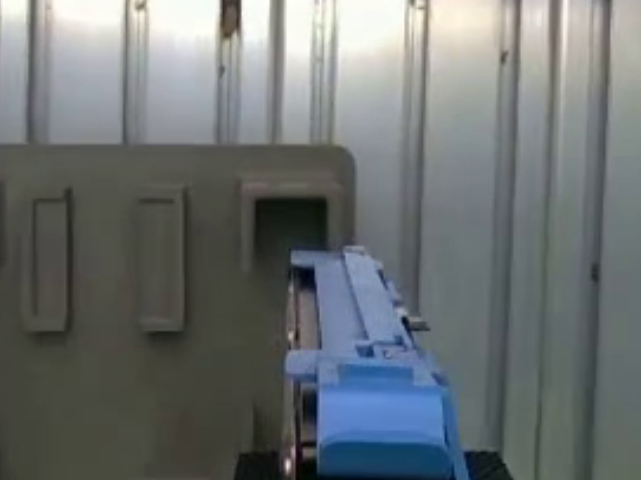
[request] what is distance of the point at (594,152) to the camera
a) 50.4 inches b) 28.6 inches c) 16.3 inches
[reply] c
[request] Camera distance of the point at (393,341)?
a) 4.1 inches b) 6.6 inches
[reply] b
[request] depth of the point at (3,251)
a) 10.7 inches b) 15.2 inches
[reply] b
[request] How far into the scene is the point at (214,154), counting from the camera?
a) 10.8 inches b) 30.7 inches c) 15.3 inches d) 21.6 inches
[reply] c
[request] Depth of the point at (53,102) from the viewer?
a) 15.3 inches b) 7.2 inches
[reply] a
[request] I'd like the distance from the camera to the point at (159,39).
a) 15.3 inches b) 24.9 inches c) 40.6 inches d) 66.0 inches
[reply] a
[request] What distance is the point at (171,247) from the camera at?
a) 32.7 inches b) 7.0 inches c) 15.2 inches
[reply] c
